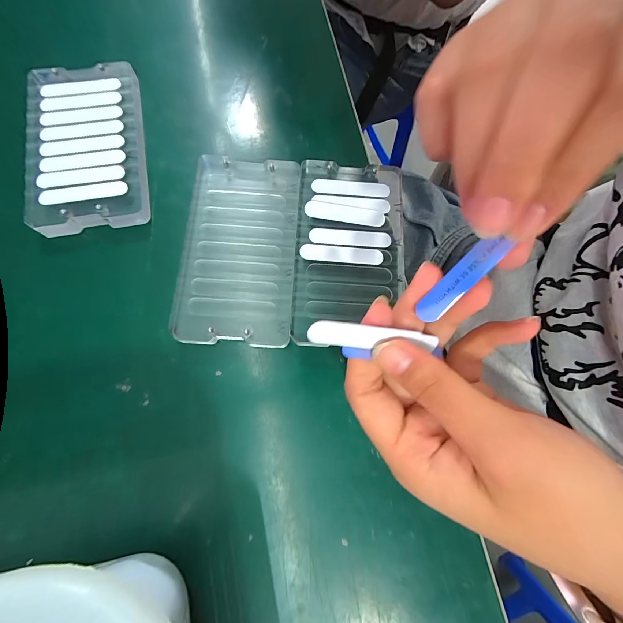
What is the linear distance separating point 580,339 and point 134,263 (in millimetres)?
310

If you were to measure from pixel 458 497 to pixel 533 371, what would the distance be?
190 millimetres

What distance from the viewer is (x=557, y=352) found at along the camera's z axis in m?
0.220

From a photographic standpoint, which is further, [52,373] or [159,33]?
[159,33]

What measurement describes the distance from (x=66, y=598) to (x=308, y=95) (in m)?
0.290

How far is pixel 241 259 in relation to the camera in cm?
18.0

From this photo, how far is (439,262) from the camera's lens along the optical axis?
347 mm

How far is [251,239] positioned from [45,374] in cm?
14.1

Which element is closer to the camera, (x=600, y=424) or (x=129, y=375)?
(x=129, y=375)

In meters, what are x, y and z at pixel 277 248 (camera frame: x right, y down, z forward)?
(-0.021, -0.039, 0.182)

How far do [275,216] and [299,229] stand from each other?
18 millimetres

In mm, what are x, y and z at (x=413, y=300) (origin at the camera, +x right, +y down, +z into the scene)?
(42, -5, 121)

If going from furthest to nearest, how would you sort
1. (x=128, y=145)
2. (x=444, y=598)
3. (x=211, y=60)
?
(x=211, y=60), (x=128, y=145), (x=444, y=598)

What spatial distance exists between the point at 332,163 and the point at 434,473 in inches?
7.40

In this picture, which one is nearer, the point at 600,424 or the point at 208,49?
the point at 600,424

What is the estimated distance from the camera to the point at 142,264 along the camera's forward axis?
18.5 cm

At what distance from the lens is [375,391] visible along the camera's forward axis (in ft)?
0.406

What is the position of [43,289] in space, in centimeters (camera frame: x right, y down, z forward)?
(-16.3, -1.3, 17.8)

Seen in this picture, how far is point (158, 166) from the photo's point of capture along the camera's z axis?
7.97 inches

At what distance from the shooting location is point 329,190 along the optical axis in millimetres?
194

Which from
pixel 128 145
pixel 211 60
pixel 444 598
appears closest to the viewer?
pixel 444 598

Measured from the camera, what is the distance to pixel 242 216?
18.6cm

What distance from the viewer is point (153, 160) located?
203mm
